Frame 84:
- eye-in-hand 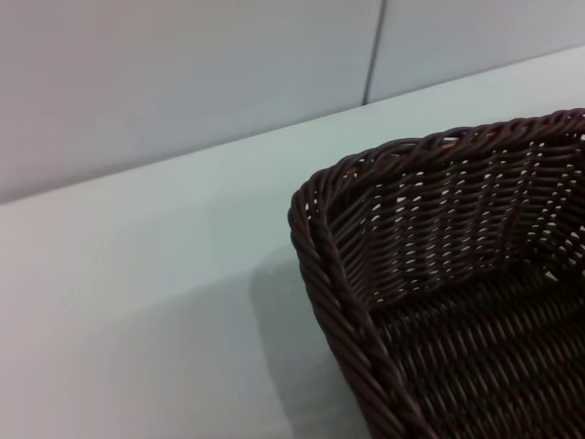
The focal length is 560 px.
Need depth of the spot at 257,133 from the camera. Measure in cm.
Around 52.2 cm.

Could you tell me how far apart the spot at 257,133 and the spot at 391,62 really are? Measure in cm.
Around 13.5 cm.

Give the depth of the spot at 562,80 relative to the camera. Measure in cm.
It's 54.9 cm away.

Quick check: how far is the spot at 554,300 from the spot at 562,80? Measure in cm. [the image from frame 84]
Just about 26.3 cm.

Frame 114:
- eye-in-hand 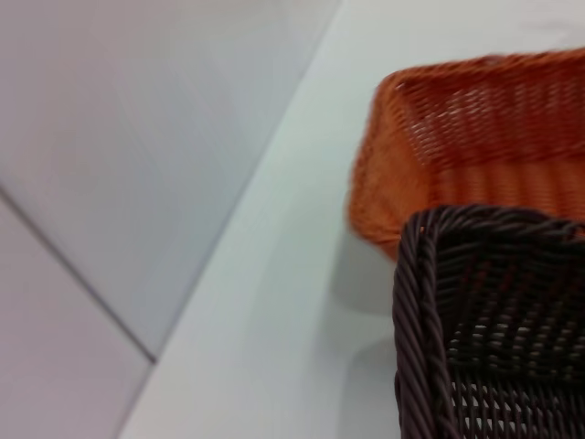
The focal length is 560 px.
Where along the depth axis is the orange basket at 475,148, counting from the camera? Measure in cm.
Maybe 50.3 cm.

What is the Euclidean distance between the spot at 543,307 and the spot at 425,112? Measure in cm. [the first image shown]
Around 21.4 cm.

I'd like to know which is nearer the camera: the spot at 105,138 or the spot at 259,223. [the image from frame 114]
The nearer one is the spot at 105,138.

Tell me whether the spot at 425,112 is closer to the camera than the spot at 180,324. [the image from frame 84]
no

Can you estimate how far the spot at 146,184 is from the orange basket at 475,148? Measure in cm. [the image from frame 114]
Roughly 29.1 cm.

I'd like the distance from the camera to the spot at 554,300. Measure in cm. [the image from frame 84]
Looks like 39.1 cm.

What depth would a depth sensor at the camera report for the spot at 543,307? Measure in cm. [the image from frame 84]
About 38.6 cm from the camera.

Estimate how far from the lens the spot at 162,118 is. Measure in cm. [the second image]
The depth is 46.9 cm.

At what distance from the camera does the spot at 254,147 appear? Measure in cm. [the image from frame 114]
About 61.2 cm.

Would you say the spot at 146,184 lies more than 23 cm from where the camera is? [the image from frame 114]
yes

